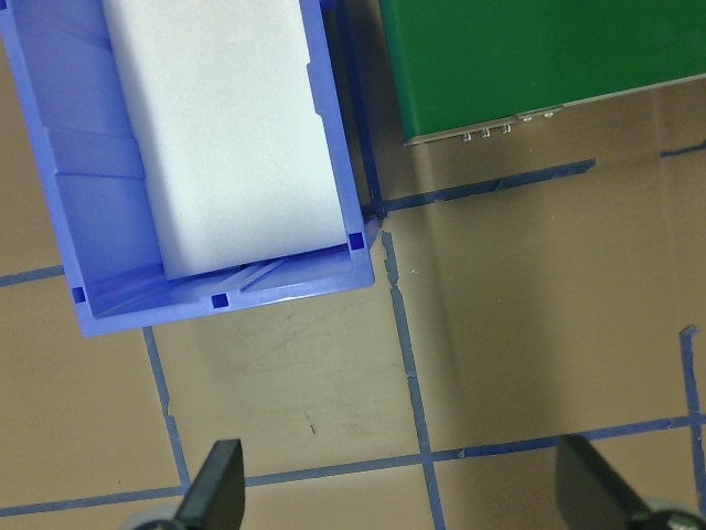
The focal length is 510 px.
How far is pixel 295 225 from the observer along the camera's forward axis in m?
0.425

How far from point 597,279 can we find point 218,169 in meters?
0.335

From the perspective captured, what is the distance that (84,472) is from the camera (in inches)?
20.68

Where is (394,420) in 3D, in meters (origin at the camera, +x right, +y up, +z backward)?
(0.035, -0.145, -0.480)

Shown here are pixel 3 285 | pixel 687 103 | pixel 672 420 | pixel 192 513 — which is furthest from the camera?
pixel 3 285

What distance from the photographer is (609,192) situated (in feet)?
1.404

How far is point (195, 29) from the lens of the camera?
41.0 centimetres

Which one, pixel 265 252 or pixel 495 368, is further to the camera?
pixel 495 368

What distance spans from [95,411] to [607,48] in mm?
550

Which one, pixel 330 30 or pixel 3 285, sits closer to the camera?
pixel 330 30

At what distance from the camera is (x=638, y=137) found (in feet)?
1.373

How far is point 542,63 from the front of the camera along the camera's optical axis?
1.155 feet

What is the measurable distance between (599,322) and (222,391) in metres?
0.353

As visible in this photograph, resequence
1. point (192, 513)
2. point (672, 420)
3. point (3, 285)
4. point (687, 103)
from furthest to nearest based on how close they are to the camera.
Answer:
point (3, 285) > point (672, 420) > point (687, 103) > point (192, 513)

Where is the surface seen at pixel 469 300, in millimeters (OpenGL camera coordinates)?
(100, -31, -455)

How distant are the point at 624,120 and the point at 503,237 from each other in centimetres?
13.5

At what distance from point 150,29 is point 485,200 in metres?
0.310

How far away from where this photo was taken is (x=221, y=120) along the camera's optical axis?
419 mm

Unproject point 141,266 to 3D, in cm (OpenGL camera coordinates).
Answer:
(-17.3, -0.1, -41.0)

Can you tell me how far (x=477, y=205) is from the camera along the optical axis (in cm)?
44.1

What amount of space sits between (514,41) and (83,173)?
0.313m

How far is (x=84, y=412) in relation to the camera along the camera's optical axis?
1.686 ft
